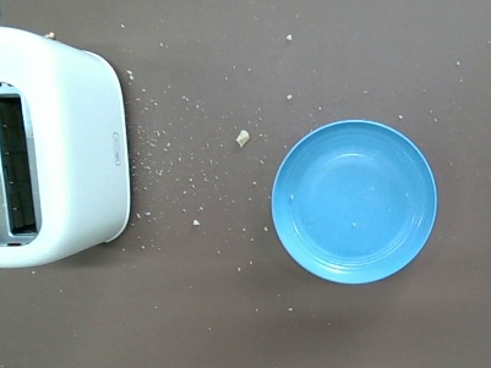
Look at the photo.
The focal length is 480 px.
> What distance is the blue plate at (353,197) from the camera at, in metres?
Approx. 0.585 metres
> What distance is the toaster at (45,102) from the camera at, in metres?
Approx. 0.425 metres
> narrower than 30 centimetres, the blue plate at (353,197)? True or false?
True
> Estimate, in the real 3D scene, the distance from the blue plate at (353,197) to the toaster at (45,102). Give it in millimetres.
Approx. 342 millimetres
